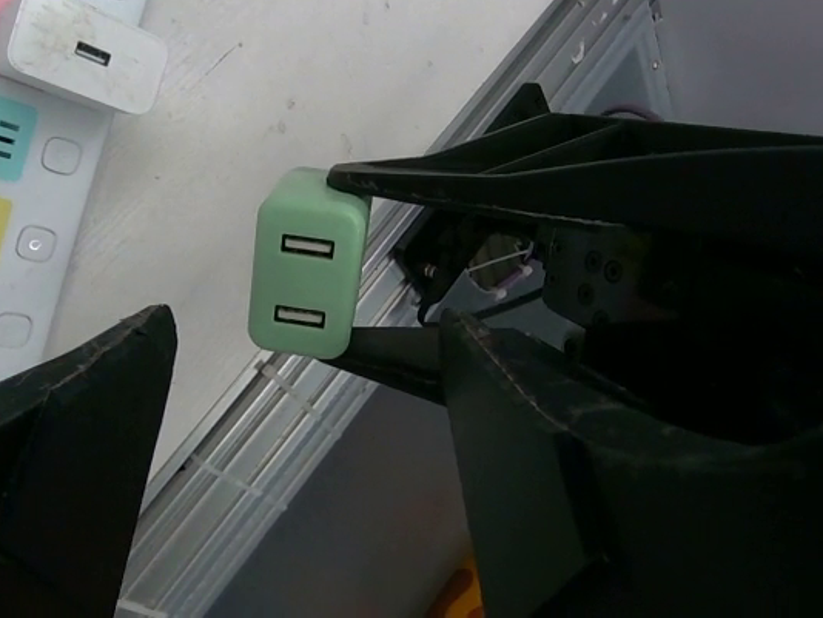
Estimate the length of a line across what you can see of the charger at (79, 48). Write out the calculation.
True span ≈ 3.4 cm
Edge pixels: (62, 96), (95, 7)
Span in pixels = √((95 - 62)² + (96 - 7)²) = 95 px
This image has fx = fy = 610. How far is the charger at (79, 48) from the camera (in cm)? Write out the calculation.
Depth = focal length · true span / span in pixels = 610 · 3.4 / 95 = 21.8 cm
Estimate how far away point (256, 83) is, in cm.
35.9
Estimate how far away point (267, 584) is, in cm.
46.6
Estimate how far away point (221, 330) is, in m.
0.385
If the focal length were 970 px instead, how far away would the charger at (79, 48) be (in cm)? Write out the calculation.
Depth = focal length · true span / span in pixels = 970 · 3.4 / 95 = 34.7 cm
